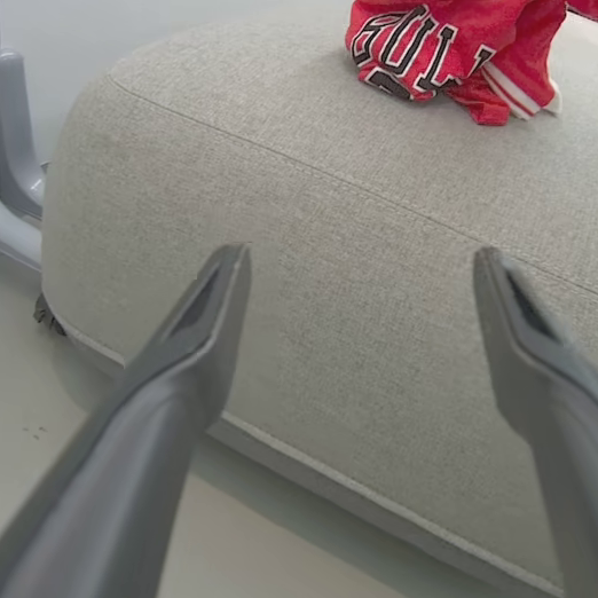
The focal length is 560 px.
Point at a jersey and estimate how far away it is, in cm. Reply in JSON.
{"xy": [453, 32], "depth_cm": 39.3}
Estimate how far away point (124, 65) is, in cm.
41.6
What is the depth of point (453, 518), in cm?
39.0
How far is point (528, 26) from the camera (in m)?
0.40
